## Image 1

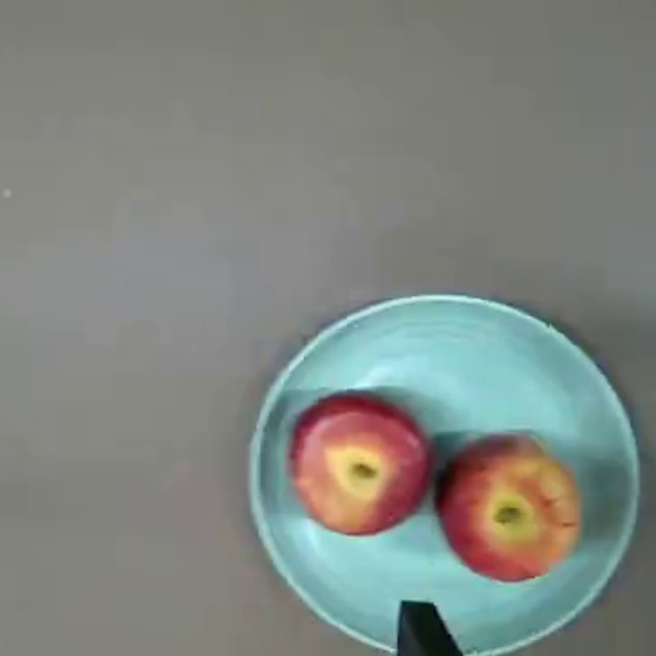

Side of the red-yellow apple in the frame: right.
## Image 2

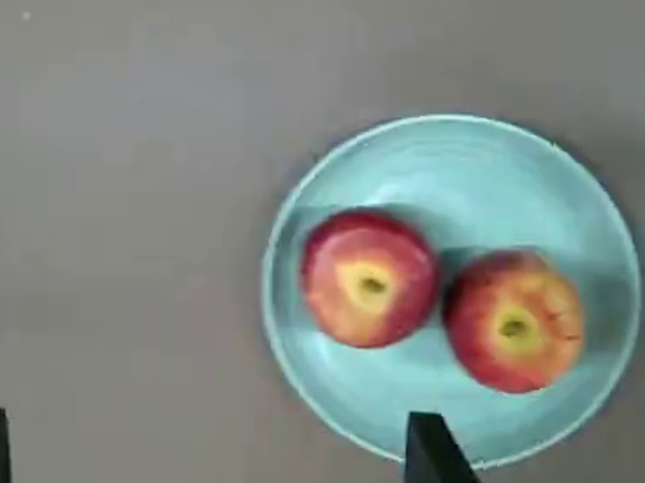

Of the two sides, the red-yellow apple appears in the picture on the right.
